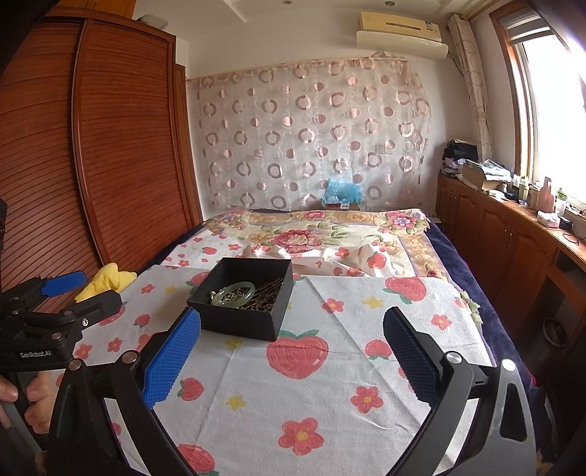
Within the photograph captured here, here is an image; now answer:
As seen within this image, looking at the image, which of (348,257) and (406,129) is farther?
(406,129)

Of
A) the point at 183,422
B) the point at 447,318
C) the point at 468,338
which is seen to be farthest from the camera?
the point at 447,318

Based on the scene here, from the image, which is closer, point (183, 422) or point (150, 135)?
point (183, 422)

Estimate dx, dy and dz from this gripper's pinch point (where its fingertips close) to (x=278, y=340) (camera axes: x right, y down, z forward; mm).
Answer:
(-19, 91, 159)

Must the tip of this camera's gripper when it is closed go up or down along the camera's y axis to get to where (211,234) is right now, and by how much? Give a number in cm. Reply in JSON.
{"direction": "up", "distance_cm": 10.8}

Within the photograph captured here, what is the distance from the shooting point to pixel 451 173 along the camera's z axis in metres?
1.615

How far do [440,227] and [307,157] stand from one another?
140.5 cm

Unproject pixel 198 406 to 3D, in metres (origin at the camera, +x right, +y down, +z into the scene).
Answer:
(-0.107, 0.183, 0.194)

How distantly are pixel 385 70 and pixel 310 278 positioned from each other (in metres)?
2.109

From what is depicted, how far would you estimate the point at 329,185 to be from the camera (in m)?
2.076

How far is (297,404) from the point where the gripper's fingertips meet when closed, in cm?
15.1

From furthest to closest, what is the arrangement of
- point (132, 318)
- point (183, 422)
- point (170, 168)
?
point (170, 168) → point (132, 318) → point (183, 422)

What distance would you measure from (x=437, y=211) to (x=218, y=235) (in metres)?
1.984

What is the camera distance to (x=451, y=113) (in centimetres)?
147.6

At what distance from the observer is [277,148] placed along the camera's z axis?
6.482ft

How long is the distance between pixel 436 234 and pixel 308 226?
2.514 feet

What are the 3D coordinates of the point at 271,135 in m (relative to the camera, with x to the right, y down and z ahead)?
(-0.197, -1.041, 1.930)

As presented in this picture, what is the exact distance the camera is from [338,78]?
1.578 m

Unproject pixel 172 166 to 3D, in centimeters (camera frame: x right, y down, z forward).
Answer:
(-72.4, -48.8, 116.3)

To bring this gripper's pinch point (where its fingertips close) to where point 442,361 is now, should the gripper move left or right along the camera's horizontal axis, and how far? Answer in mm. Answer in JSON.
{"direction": "right", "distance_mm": 51}

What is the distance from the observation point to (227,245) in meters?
1.148

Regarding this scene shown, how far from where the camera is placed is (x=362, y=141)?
1.830m

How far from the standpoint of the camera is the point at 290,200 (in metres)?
2.201

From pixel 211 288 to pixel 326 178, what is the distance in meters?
1.906

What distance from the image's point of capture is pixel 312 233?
4.135ft

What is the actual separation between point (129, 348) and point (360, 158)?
2116 mm

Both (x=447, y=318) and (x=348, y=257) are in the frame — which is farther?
(x=348, y=257)
